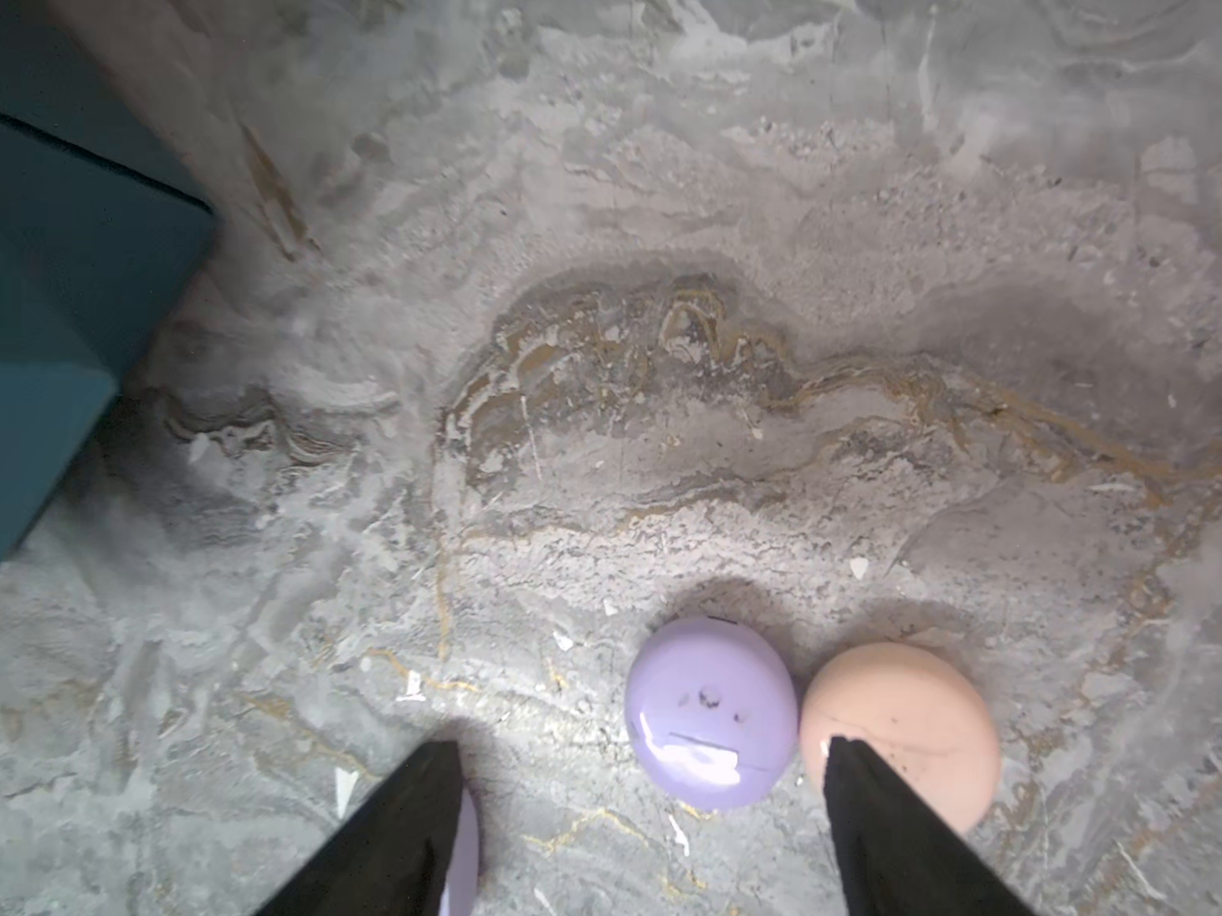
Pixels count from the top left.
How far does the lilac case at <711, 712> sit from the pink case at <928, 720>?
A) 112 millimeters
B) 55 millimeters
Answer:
B
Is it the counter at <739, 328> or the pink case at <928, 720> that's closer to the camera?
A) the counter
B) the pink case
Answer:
B
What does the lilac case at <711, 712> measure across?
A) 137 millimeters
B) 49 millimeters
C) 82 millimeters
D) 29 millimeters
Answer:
B
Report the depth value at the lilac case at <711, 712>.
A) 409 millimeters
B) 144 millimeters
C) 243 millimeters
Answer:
B
